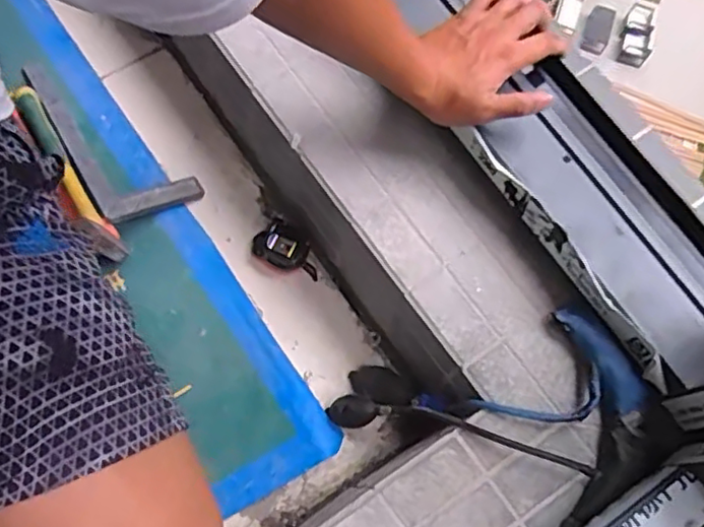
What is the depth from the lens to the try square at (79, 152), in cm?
86.4
